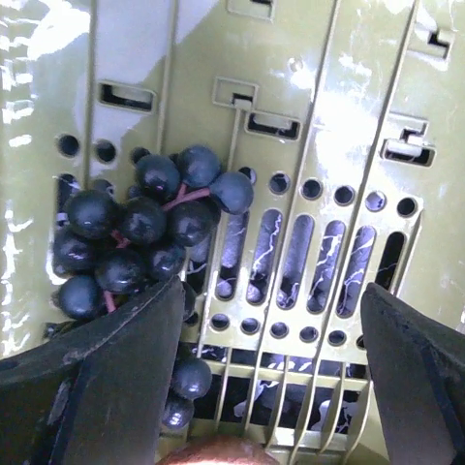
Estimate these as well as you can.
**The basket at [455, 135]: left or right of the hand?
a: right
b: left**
a: right

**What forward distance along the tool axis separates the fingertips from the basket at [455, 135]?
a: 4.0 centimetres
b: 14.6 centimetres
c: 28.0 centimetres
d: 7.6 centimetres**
d: 7.6 centimetres

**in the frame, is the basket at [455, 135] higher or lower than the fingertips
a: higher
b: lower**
a: higher

